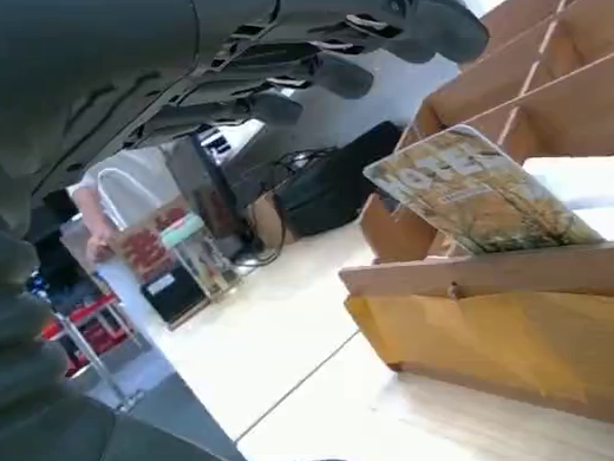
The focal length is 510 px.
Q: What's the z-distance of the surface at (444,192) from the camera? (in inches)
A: About 5.5 in
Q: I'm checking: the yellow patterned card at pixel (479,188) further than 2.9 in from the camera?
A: Yes
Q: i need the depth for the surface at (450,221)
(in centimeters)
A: About 15.3 cm
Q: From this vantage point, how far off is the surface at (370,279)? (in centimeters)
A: About 24.2 cm
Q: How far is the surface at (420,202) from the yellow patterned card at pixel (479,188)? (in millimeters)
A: About 26 mm
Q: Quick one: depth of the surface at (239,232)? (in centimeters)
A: About 129.3 cm
